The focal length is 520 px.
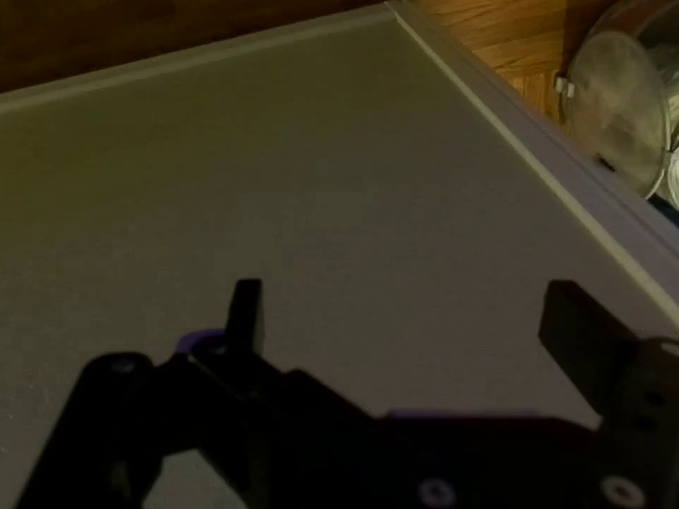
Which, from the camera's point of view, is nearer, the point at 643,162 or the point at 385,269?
the point at 385,269

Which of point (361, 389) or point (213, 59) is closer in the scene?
point (361, 389)

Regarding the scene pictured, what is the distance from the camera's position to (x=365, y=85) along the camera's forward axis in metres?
0.945

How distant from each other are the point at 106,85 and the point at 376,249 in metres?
1.062

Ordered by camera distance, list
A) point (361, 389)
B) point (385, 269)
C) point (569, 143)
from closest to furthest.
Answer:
1. point (361, 389)
2. point (385, 269)
3. point (569, 143)

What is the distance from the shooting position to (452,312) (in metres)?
0.458

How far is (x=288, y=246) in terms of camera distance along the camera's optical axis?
583 millimetres

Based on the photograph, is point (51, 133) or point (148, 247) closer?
point (148, 247)

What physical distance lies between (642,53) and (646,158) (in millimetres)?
227

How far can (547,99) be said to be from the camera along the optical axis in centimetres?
154.7

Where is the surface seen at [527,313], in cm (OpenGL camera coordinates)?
(15.6, -4.9, -44.3)

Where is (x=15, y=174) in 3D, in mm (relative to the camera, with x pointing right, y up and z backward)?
(-597, 147, -923)

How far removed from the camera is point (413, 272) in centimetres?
51.0

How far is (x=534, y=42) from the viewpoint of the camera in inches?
56.56

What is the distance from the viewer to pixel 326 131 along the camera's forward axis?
815 mm

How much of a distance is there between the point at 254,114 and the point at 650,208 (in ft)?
2.131

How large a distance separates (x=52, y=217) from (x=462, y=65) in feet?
2.315

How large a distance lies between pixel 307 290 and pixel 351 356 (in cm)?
10.3

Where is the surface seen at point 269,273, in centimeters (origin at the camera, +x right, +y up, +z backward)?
(-7.5, -2.0, -54.8)

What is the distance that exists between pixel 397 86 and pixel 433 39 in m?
0.208

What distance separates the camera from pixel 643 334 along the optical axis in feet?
1.325

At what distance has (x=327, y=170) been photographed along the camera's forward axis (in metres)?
0.707

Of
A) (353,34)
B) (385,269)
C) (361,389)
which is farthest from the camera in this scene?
(353,34)
